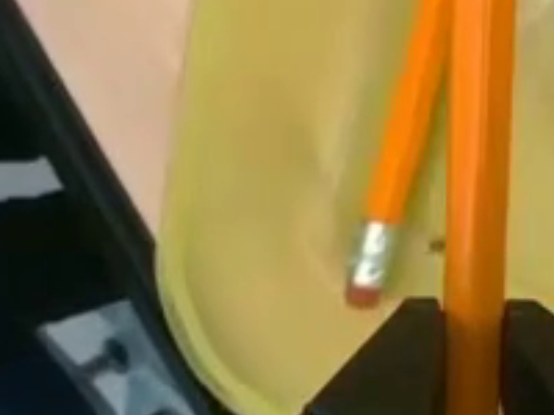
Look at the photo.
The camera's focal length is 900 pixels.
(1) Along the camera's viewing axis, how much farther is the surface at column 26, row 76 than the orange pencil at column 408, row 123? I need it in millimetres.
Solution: 72 millimetres
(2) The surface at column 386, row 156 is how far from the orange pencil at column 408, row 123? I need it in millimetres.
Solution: 8 millimetres
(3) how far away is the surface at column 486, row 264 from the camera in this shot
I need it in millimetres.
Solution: 93 millimetres
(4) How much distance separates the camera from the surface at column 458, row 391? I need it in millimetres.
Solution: 95 millimetres
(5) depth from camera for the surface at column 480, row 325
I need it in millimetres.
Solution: 94 millimetres
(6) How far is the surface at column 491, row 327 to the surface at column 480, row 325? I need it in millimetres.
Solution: 2 millimetres
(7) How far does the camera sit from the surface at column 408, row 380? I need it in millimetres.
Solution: 81 millimetres
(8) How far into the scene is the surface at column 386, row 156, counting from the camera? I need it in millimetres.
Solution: 159 millimetres
